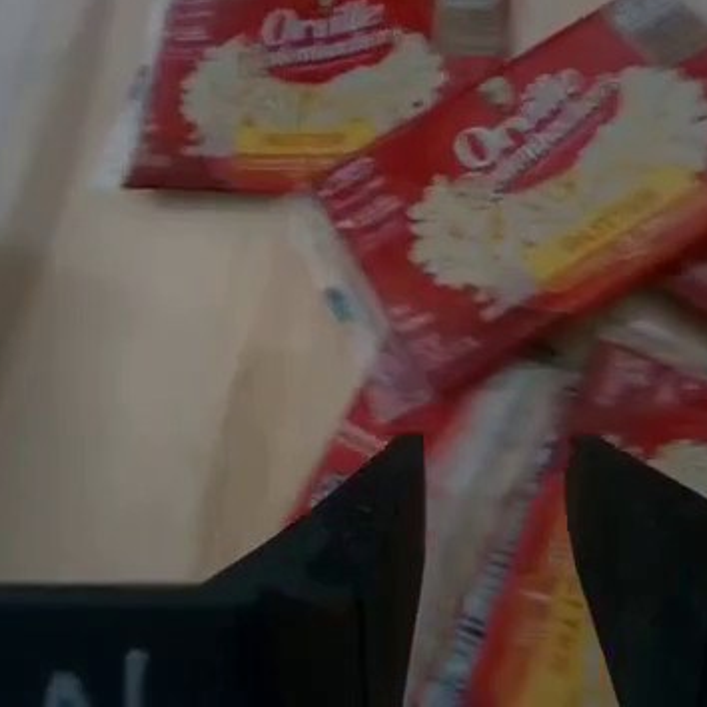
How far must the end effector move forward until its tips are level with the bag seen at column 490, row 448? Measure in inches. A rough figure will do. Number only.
4
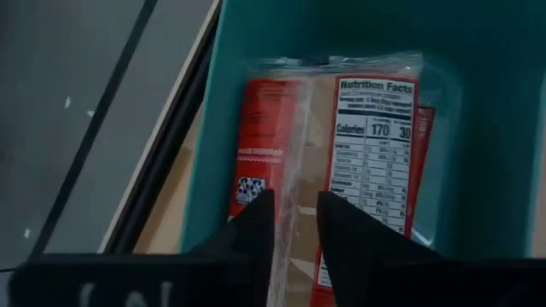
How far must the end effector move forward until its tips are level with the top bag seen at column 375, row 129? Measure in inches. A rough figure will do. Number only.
3
